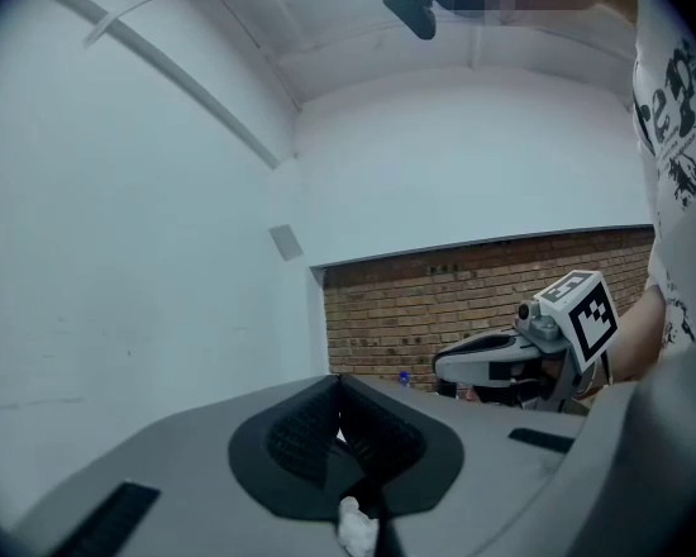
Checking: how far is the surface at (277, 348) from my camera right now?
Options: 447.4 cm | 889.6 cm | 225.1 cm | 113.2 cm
113.2 cm
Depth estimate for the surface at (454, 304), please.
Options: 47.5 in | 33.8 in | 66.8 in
47.5 in
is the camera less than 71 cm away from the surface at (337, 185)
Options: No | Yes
No
